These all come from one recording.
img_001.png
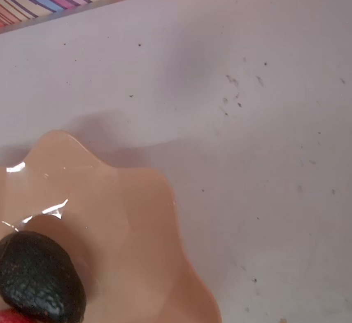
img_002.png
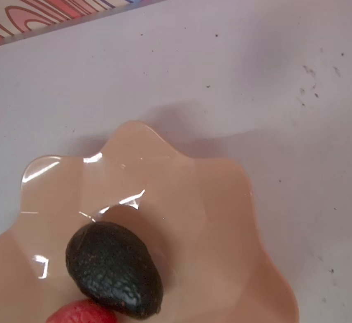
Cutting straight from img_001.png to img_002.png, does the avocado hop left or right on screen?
right

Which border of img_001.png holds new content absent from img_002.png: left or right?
right

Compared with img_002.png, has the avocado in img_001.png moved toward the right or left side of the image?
left

